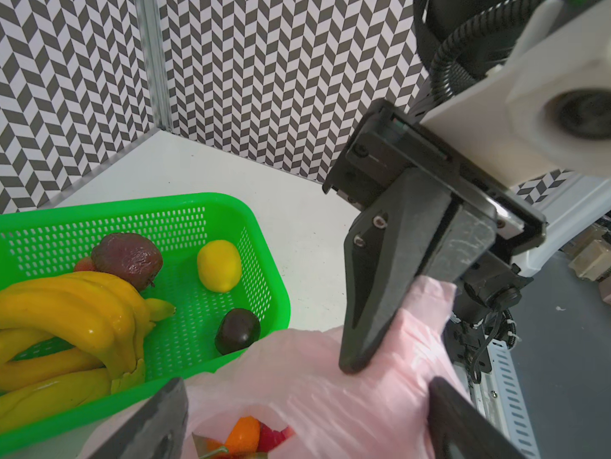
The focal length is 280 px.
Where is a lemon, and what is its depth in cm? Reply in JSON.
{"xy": [218, 265], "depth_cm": 41.6}
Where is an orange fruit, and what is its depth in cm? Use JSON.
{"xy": [245, 430], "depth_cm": 28.6}
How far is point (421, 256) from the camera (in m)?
0.109
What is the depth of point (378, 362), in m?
0.095
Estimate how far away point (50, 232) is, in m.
0.369
